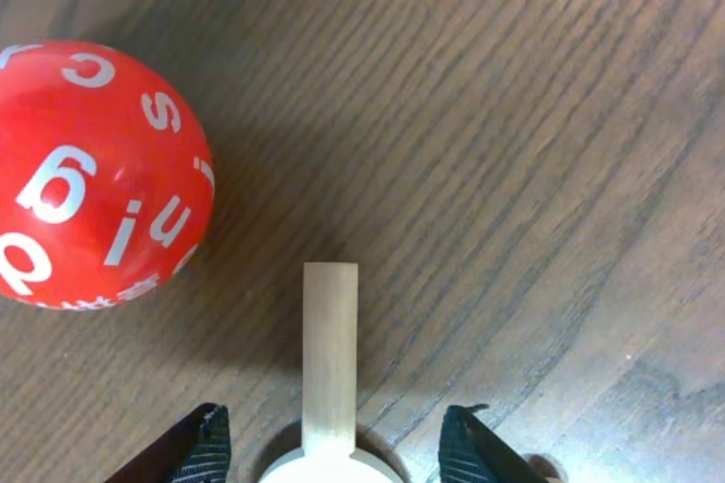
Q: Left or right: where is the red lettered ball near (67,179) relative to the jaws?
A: Left, judging by the image.
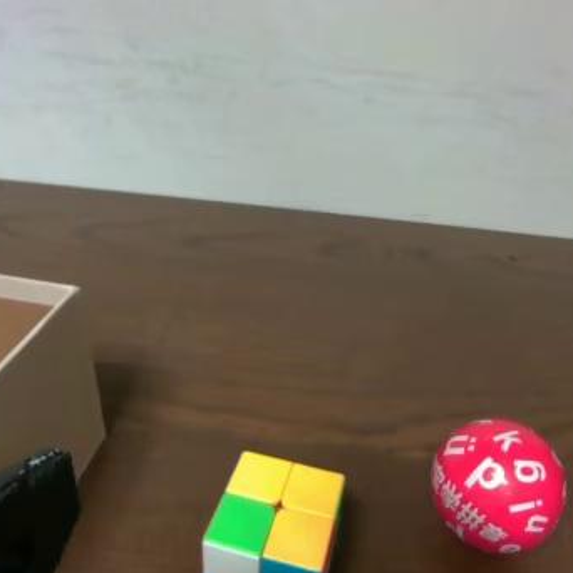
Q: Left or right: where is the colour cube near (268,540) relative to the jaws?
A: Left, judging by the image.
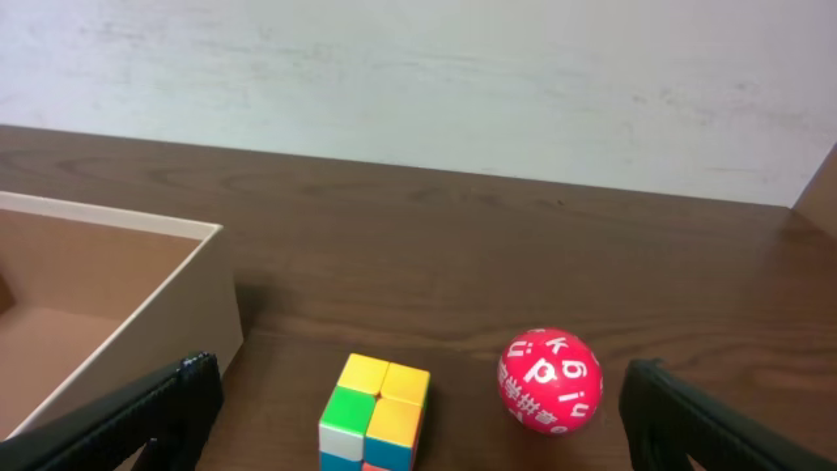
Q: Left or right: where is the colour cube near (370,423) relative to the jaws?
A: Left, judging by the image.
